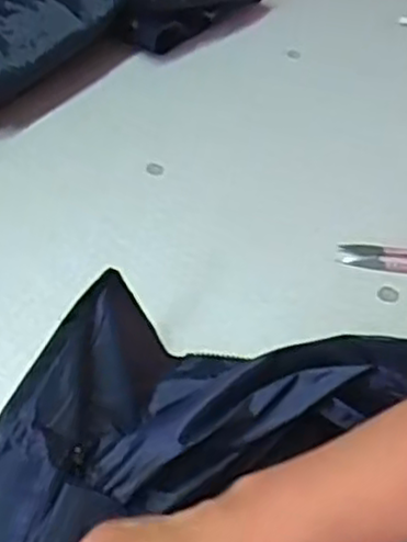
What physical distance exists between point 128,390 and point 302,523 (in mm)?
165

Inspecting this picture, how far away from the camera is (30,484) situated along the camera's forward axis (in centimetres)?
43.1

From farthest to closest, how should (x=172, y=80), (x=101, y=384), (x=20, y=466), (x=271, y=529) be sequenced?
1. (x=172, y=80)
2. (x=101, y=384)
3. (x=20, y=466)
4. (x=271, y=529)

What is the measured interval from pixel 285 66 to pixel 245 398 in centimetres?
46.2

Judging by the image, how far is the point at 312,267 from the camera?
23.99 inches

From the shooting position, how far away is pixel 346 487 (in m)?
0.36

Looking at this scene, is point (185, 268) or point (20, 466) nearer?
point (20, 466)

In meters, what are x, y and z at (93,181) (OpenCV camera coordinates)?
(-0.091, -0.074, 0.643)

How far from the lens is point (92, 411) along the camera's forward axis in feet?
1.55

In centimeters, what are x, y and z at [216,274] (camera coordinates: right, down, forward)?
(1.0, 0.3, 60.2)

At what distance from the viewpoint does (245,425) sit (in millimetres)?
457

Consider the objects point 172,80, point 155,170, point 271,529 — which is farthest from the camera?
point 172,80

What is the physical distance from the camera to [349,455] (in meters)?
0.37

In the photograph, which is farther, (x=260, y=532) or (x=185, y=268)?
(x=185, y=268)

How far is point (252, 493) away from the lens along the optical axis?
1.236 feet

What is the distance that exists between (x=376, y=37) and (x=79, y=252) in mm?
459

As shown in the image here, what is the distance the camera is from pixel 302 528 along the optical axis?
0.36 metres

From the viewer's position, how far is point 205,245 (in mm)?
626

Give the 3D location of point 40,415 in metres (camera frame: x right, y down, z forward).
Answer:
(-0.093, 0.082, 0.444)

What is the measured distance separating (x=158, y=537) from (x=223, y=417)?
9.4 cm

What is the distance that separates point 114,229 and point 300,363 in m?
0.21

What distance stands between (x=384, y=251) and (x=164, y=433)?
261 mm

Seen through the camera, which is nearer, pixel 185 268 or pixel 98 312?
pixel 98 312
